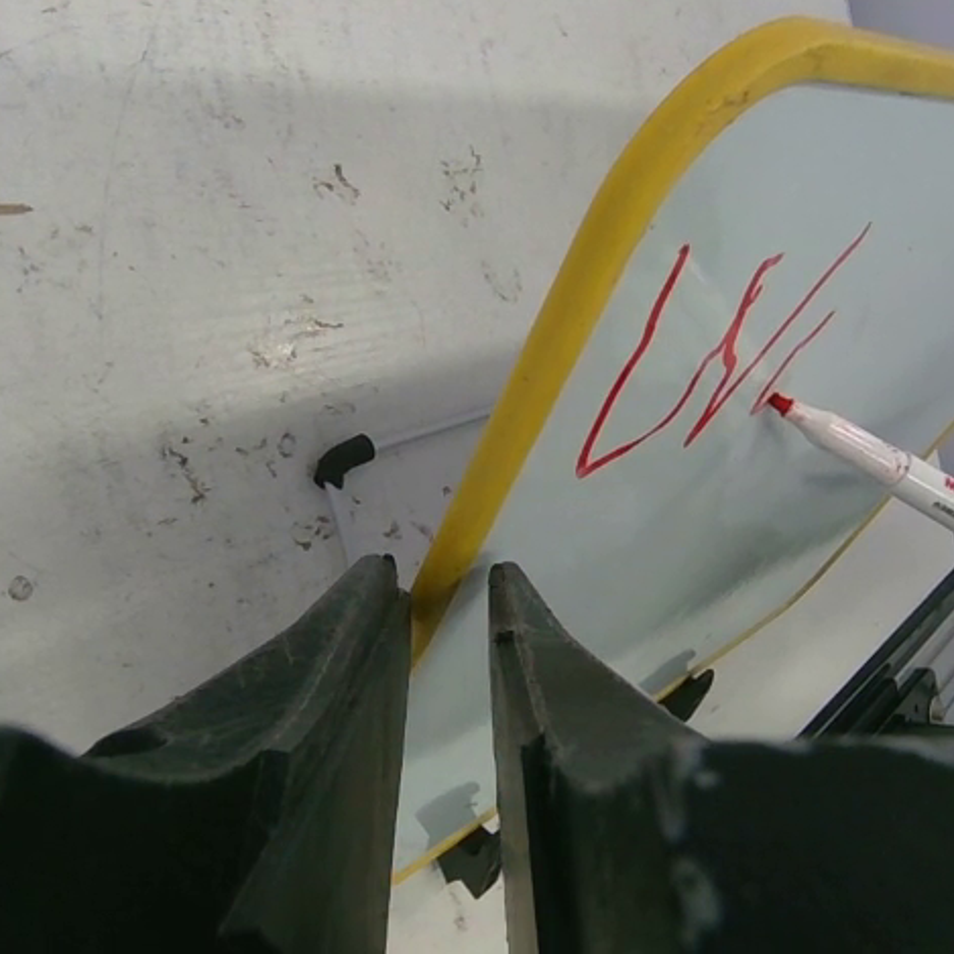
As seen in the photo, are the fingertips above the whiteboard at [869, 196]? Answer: No
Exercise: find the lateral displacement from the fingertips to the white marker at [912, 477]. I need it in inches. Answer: Right 4 in
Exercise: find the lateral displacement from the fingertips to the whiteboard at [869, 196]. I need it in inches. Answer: Right 3 in
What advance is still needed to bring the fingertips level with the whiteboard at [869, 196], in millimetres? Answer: 50 mm
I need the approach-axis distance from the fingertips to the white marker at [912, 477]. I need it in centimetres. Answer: 4 cm
